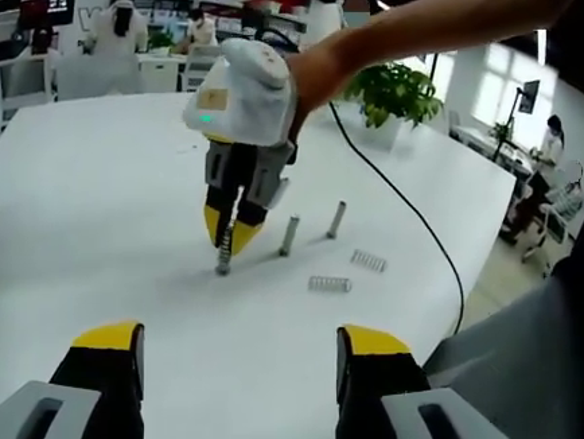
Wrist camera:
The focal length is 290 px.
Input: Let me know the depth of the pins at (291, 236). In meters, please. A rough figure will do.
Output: 0.36
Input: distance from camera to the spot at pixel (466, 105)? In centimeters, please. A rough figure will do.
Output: 438
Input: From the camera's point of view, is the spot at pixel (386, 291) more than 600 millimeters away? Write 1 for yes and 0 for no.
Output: 0
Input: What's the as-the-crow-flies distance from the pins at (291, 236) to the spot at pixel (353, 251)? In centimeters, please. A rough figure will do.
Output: 11
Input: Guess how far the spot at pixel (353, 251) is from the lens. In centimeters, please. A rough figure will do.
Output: 42
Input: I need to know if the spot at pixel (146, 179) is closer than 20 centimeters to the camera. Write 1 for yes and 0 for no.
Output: 0
